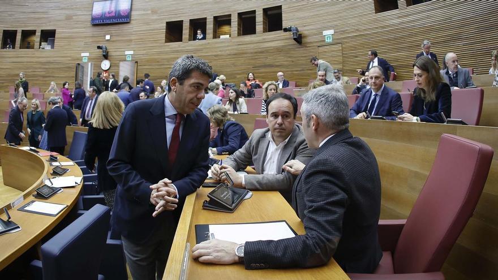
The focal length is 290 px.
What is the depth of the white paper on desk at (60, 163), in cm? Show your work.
Edge pixels: (50, 164), (74, 163)
Real size ≈ 26.6 cm
Size in the image = √((74 − 50)² + (164 − 163)²) = 24 px
Distance from the camera = focal length × real size / size in the image = 290 × 26.6 / 24 = 321.4 cm
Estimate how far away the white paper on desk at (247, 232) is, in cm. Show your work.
Edge pixels: (209, 236), (294, 232)
Real size ≈ 31.4 cm
Size in the image = √((294 − 209)² + (236 − 232)²) = 85 px
Distance from the camera = focal length × real size / size in the image = 290 × 31.4 / 85 = 107.1 cm
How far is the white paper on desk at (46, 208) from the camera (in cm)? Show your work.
Edge pixels: (19, 209), (67, 206)
Real size ≈ 29.5 cm
Size in the image = √((67 − 19)² + (209 − 206)²) = 48 px
Distance from the camera = focal length × real size / size in the image = 290 × 29.5 / 48 = 178.2 cm
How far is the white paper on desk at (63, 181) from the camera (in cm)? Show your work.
Edge pixels: (44, 182), (82, 180)
Real size ≈ 31.6 cm
Size in the image = √((82 − 44)² + (182 − 180)²) = 38 px
Distance from the camera = focal length × real size / size in the image = 290 × 31.6 / 38 = 241.2 cm
